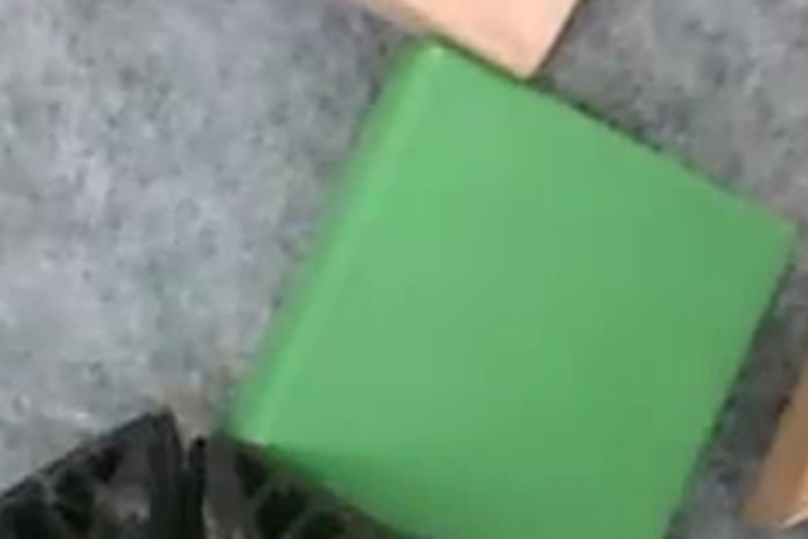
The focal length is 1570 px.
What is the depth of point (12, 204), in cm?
12.3
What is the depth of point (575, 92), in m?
0.133
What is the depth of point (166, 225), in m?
0.126
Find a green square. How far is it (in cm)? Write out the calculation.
Position in the image: (515, 323)
Edges: (319, 239), (711, 424)
Size in the image = sqrt((711 - 319)^2 + (424 - 239)^2) = 433 px
Actual size: about 3.5 cm
Distance = focal length * actual size / size in the image = 1570 * 3.5 / 433 = 12.7 cm
